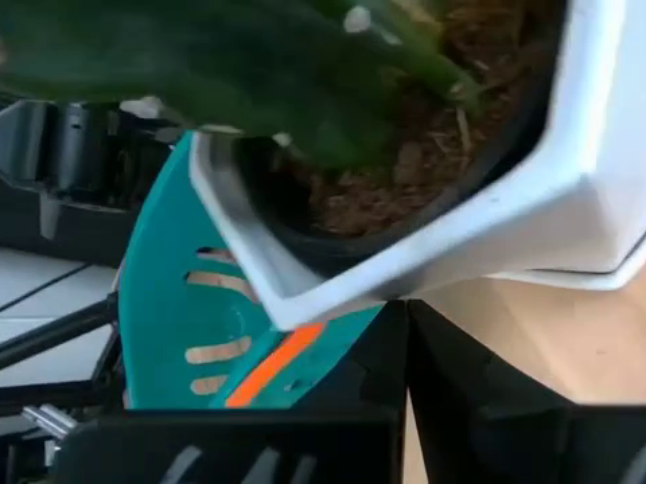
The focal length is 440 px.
Operator: How far is the surface at (20, 460) away from the surface at (623, 399)? Answer in cm. Return JSON.
Robot: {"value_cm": 85.9}
Operator: How far is the surface at (61, 401) away from the surface at (635, 316)? Answer in cm. Return JSON.
Robot: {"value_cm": 65.3}
Operator: How far is the surface at (28, 336) away from the surface at (19, 155)? Answer in cm. Return JSON.
Robot: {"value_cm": 24.8}
Operator: How far is the surface at (623, 399) from where the picture was taken? Answer in cm. Return JSON.
Robot: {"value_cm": 15.7}
Operator: Is the distance from the camera to the surface at (61, 401) smaller than the distance from the camera to the surface at (28, 336)? Return JSON.
Robot: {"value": false}
Operator: Which is nearer in depth, the surface at (407, 319) or the surface at (20, 460)? Return JSON.
Robot: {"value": "surface at (407, 319)"}
Operator: What's the depth to the surface at (19, 155)? Answer in cm. Return JSON.
Robot: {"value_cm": 34.8}
